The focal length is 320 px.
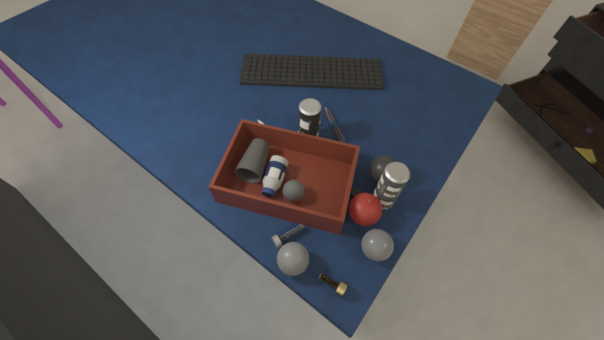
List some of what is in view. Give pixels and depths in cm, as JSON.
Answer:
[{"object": "can", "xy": [391, 183], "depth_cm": 66.1}, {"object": "ball", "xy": [293, 190], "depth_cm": 72.5}, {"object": "bottle", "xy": [274, 176], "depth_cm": 74.8}]

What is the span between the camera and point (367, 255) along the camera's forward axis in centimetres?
67.0

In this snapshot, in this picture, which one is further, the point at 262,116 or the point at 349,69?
the point at 349,69

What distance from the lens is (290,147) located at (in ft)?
2.733

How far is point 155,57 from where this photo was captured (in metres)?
1.020

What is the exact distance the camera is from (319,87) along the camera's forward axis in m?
0.966

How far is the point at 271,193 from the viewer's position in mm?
740

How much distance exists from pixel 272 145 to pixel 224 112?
0.600 feet

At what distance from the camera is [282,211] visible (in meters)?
0.702

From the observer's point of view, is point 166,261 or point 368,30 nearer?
point 368,30

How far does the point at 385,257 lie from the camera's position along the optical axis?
2.158 feet

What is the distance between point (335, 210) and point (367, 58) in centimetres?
54.1

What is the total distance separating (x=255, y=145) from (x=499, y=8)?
1.629 m

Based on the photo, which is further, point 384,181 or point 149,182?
point 149,182

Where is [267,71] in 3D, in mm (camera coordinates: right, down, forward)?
(-106, -301, 978)

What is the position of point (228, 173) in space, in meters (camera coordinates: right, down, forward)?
(-0.178, 0.009, 0.781)

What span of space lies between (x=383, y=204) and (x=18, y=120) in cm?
192.4

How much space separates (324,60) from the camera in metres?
1.011
